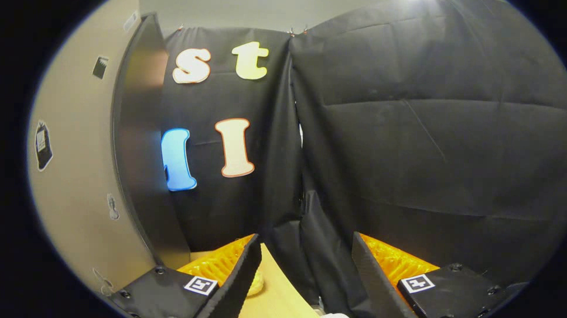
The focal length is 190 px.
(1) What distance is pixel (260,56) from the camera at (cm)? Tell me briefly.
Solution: Looks like 89.6 cm.
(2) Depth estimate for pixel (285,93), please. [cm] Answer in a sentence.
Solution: It's 93.3 cm away.
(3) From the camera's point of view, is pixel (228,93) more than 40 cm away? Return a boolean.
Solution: True
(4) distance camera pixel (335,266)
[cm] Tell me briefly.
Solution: 72.4 cm, roughly.
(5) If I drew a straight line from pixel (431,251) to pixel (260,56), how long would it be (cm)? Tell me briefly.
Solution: Approximately 126.9 cm.
